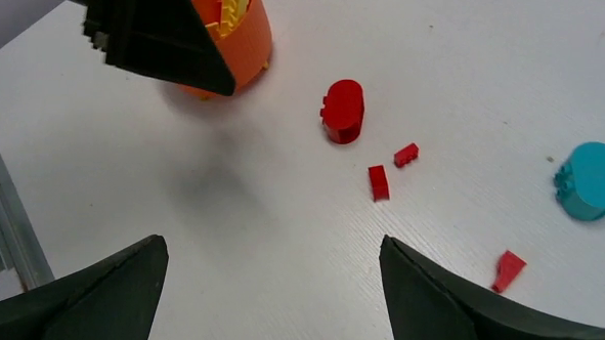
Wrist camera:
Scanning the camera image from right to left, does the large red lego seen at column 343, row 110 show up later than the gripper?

no

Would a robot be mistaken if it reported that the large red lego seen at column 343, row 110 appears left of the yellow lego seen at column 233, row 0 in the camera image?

yes

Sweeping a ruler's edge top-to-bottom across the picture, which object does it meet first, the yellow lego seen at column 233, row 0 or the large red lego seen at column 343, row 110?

the yellow lego

